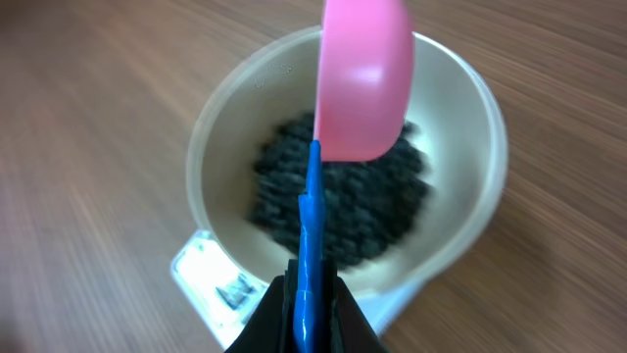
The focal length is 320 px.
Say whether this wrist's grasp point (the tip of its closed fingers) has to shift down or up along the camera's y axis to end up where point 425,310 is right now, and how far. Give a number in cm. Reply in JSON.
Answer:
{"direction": "down", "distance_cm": 5.8}

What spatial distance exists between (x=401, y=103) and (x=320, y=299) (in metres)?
0.071

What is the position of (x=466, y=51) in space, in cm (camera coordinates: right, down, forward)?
(14.6, -11.6, 29.4)

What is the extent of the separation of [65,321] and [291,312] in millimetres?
326

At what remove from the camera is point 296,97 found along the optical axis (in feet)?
0.785

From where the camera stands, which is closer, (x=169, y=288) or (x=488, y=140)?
(x=488, y=140)

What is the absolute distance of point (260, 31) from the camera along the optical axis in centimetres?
38.1

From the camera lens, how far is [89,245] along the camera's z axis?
319 millimetres

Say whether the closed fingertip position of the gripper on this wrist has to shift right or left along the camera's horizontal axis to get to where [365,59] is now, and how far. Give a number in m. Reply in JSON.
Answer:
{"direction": "right", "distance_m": 0.018}

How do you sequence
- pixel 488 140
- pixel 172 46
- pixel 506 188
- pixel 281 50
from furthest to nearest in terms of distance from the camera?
pixel 172 46
pixel 506 188
pixel 281 50
pixel 488 140

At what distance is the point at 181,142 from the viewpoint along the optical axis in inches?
13.43

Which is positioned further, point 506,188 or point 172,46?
point 172,46

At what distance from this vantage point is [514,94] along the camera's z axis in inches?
10.42

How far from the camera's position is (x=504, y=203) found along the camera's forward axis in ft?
0.764

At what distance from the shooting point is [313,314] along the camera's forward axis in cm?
7.0

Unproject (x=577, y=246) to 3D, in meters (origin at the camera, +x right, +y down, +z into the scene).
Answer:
(0.179, 0.047, 0.211)

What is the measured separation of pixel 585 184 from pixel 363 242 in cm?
16.9

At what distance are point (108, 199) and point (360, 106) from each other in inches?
13.04

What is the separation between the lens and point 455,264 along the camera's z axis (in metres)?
0.225

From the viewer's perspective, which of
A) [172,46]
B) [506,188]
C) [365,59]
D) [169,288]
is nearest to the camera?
[365,59]

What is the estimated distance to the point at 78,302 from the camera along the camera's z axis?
0.970 ft

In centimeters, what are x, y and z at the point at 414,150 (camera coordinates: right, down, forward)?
(7.1, -1.7, 21.6)

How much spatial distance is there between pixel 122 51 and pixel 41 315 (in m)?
0.337

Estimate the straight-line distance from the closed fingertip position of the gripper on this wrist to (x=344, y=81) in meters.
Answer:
0.067

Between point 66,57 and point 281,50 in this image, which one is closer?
point 281,50

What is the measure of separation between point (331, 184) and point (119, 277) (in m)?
0.230

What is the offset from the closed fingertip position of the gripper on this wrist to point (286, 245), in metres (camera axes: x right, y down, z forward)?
(-0.015, 0.011, 0.112)
